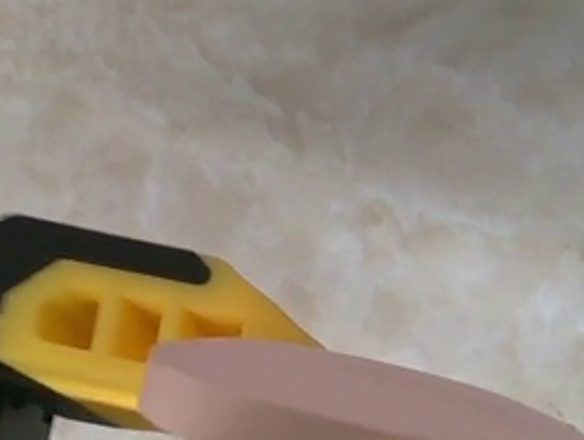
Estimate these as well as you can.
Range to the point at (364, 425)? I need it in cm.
10.2 centimeters from the camera.

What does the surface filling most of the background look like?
Mottled beige and grey, like marble

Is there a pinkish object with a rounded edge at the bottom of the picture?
Yes, a pinkish object with a rounded edge is at the bottom.

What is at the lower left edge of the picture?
A yellow and black gripper finger

